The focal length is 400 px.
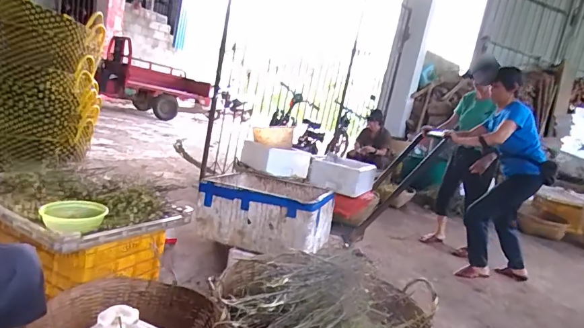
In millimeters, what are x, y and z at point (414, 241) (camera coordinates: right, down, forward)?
(842, 536, 2777)

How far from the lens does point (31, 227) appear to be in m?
1.326

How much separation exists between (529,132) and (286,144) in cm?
149.1

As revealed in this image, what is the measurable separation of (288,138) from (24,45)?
67.46 inches

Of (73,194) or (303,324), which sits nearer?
(303,324)

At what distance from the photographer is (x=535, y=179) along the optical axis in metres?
2.070

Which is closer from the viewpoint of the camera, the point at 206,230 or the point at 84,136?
the point at 206,230

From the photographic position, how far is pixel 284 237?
168.9 cm

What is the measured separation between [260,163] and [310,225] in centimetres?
107.6

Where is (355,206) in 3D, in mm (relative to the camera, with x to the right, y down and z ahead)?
(356, 236, 2258)

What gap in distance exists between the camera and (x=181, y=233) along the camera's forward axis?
2117mm

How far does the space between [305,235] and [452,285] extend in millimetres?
1021

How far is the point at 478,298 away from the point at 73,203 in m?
1.923

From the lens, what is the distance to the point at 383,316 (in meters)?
0.878

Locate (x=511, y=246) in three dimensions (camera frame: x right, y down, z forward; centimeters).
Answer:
(123.6, 46.4, 226.6)

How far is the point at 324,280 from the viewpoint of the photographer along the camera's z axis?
863 mm

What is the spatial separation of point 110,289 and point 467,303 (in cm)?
161.4

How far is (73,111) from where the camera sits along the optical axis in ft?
8.022

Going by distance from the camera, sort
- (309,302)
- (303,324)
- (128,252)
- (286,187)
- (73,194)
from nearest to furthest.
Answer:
(303,324), (309,302), (128,252), (73,194), (286,187)

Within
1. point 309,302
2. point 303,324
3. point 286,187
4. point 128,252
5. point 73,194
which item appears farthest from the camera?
point 286,187

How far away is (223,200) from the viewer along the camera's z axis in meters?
1.799

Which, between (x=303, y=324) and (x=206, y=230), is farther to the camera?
(x=206, y=230)

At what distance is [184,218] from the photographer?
1563 millimetres
